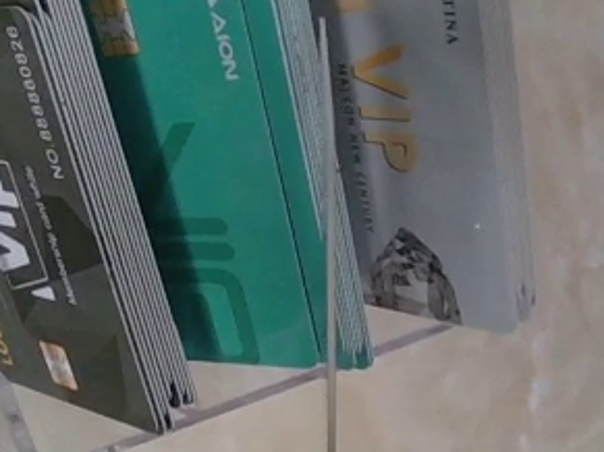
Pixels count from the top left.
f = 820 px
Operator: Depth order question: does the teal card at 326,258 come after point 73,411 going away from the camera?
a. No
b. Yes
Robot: a. No
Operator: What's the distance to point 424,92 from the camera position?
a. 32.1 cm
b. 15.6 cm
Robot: b. 15.6 cm
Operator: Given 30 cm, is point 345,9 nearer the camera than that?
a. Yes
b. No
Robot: a. Yes
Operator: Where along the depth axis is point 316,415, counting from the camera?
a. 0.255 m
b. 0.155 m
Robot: a. 0.255 m
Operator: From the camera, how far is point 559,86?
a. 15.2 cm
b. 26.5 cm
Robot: b. 26.5 cm
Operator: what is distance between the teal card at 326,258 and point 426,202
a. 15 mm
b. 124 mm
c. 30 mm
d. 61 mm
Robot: c. 30 mm
